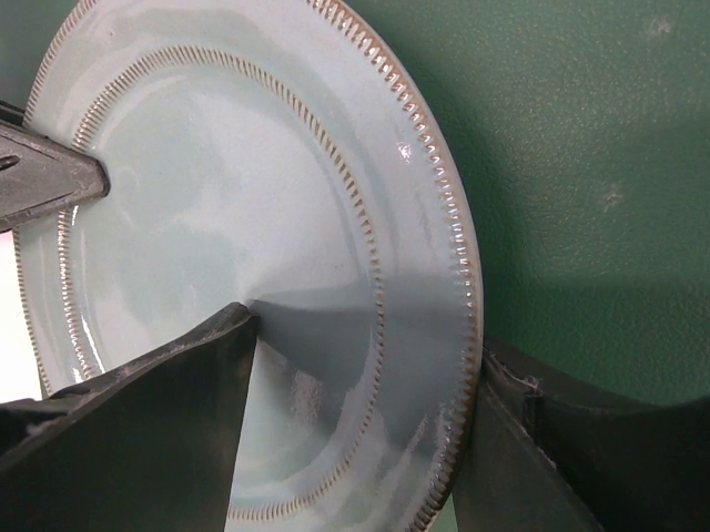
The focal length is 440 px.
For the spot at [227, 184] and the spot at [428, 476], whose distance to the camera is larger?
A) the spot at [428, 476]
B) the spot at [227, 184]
B)
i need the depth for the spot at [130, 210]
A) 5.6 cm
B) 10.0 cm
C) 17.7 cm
C)
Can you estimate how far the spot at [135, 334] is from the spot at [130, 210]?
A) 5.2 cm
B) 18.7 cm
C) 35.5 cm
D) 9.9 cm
A)
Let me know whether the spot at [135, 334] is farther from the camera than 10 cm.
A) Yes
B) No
A)
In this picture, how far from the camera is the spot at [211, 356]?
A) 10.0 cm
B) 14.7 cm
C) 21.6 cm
A)
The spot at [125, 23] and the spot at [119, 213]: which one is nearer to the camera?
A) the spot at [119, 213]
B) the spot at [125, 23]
B)
